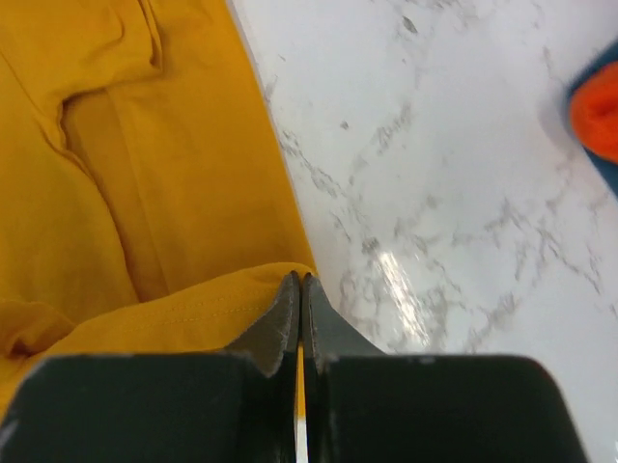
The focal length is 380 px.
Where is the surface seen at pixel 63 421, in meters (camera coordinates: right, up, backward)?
(-0.020, -0.015, -0.030)

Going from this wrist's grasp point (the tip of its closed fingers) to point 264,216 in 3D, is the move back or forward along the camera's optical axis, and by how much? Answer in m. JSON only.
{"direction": "forward", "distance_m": 0.101}

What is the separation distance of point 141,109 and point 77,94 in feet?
0.139

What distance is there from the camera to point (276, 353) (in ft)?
0.251

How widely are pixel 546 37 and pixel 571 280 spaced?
16.1cm

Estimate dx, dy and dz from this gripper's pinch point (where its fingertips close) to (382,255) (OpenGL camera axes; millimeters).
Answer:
(52, 6, -101)

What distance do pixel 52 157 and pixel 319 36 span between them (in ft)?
0.647

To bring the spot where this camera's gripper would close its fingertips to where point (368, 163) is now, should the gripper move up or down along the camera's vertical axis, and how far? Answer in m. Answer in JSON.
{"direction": "up", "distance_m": 0.067}

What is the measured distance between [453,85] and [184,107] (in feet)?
0.591

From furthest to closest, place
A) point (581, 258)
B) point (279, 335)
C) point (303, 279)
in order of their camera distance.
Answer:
point (581, 258) > point (303, 279) > point (279, 335)

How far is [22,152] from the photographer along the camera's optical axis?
0.830 ft

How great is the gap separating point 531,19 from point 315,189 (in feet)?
0.599

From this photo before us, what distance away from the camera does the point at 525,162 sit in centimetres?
24.6

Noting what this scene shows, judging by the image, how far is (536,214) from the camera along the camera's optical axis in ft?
0.804

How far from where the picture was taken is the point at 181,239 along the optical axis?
0.251 metres

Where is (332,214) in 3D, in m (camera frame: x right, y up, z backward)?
(0.017, 0.012, -0.252)

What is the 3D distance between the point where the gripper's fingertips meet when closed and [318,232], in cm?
10.6

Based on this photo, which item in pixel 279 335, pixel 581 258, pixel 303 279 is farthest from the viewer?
pixel 581 258

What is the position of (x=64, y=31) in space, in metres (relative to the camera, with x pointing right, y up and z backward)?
(-0.163, 0.135, -0.251)

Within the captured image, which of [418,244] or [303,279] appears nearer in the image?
[303,279]

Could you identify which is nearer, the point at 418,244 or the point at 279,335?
the point at 279,335

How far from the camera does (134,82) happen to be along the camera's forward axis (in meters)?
0.252

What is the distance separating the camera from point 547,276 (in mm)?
244

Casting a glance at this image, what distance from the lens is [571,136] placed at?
0.245 meters

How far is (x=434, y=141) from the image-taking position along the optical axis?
25.0cm

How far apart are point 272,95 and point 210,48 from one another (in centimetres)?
5.1

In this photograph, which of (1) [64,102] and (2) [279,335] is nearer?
(2) [279,335]
